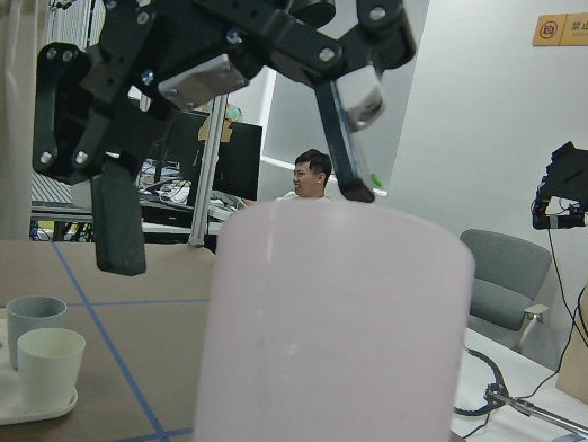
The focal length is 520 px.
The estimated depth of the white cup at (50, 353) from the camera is 64cm.
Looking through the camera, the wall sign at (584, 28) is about 245cm away.
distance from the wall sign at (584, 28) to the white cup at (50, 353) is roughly 275cm
